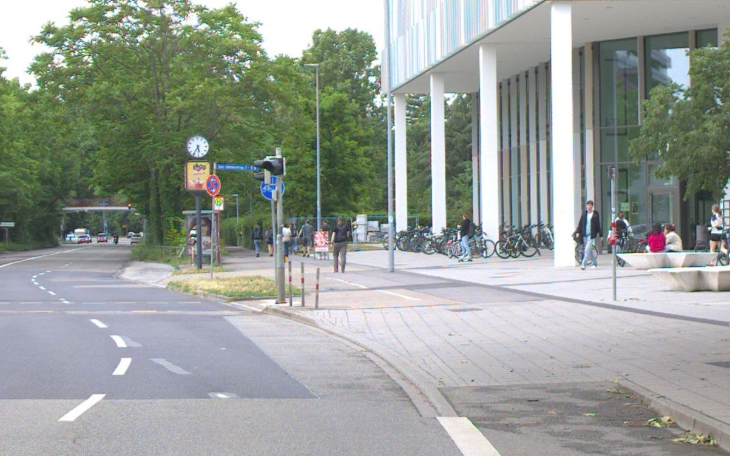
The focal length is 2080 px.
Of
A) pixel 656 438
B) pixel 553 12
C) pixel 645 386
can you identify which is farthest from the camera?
pixel 553 12

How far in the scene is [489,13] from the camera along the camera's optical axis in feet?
251

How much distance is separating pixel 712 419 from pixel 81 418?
491 centimetres

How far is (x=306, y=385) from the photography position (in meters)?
20.5

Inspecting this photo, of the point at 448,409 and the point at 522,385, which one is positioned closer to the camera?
the point at 448,409

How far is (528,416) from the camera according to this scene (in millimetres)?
16952

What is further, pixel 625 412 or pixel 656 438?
pixel 625 412

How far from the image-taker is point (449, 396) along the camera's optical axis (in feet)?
61.7

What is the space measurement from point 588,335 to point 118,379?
332 inches

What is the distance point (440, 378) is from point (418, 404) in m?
2.84

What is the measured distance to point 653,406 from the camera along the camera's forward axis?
17834 millimetres

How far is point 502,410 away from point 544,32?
58.6 meters

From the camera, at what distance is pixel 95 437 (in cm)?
1497

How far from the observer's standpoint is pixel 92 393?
63.7ft

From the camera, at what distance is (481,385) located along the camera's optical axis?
20.1 metres

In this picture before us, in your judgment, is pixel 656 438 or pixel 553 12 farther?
pixel 553 12

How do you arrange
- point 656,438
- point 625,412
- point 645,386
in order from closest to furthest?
point 656,438 → point 625,412 → point 645,386

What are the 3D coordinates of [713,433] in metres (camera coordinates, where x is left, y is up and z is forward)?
(-2.61, -1.53, 15.66)

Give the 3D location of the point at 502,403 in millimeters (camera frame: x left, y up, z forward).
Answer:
(-1193, -1513, 18065)

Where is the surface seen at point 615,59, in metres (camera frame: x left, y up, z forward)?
(-9.41, 6.32, 78.63)

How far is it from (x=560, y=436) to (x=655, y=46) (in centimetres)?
6220

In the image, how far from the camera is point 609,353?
23674 millimetres

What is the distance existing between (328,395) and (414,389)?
1.23 meters
